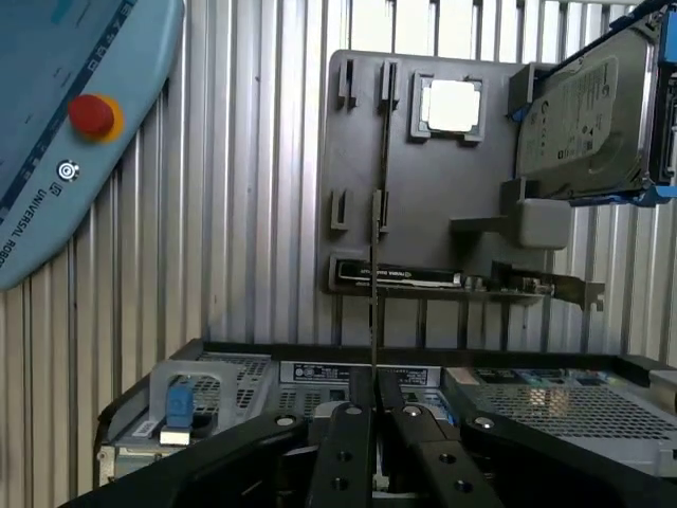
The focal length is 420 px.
### I want to know how far the grey parts tray at pixel (423, 189) is from the camera. I need it in centimetres.
37.3 cm.

### Measure the straight-line distance from the grey parts tray at pixel (423, 189) to the spot at pixel (67, 435). I need it in centimetres.
39.2 cm.

### Does the spot at pixel (630, 268) lie beyond 20 cm of the camera?
Yes.

### If I drew a straight line from the spot at pixel (349, 159) to the spot at pixel (462, 253), how long would it be? I need it in centimetres.
13.3 cm.

### Work out how far the spot at pixel (458, 201) is from the camera's viewpoint. I need it in centimetres.
37.5 cm.

### How far is the spot at pixel (630, 268) away from the spot at pixel (395, 140)? I need it in centimetres.
25.9 cm.

